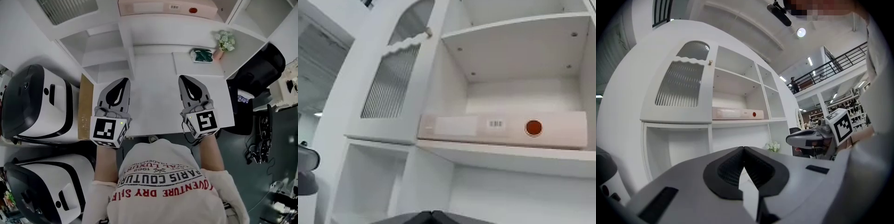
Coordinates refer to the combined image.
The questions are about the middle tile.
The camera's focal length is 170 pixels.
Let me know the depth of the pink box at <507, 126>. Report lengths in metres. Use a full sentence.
Looking through the camera, the pink box at <507, 126> is about 0.276 metres away.
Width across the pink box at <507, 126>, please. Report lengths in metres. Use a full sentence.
The real-world width of the pink box at <507, 126> is close to 0.051 metres.
